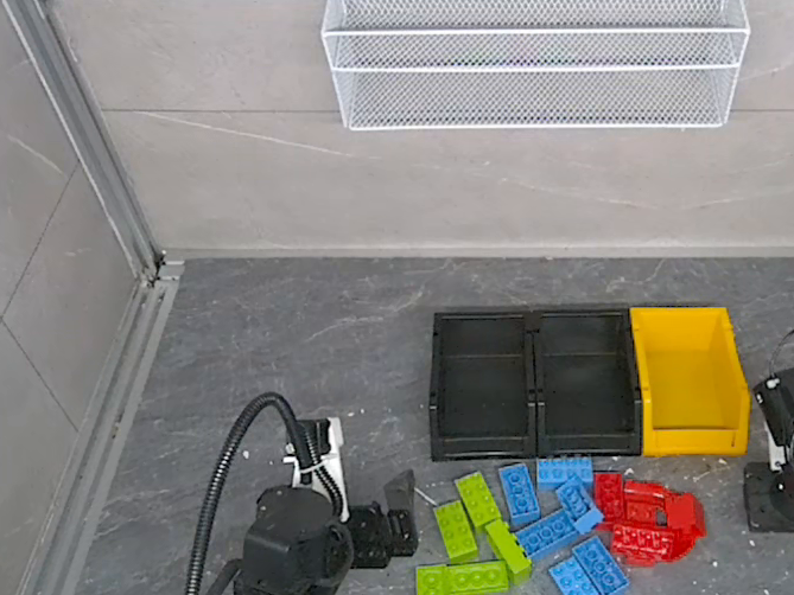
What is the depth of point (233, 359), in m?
1.122
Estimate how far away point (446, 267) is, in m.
1.227
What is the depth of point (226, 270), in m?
1.226
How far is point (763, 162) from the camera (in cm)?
114.6
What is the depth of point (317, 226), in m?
1.235
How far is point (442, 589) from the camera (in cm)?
91.4
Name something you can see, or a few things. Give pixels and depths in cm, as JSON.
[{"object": "white wire basket", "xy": [678, 61], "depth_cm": 95.7}, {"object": "green lego brick", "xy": [478, 501], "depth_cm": 96.3}]
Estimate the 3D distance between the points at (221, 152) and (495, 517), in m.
0.601
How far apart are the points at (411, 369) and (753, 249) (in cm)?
53.9
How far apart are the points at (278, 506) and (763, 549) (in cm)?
55.0
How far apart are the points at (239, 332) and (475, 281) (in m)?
0.323
